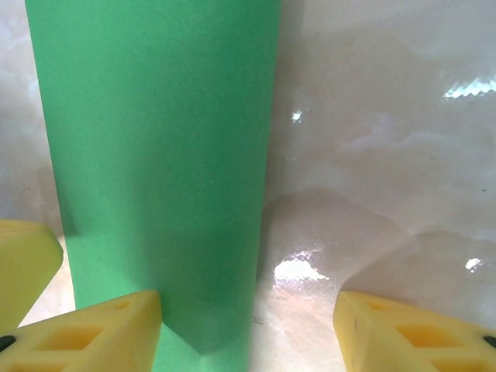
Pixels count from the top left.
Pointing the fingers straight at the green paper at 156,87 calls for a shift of 2 cm to the left and 6 cm up.
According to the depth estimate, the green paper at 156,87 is 7 cm from the camera.
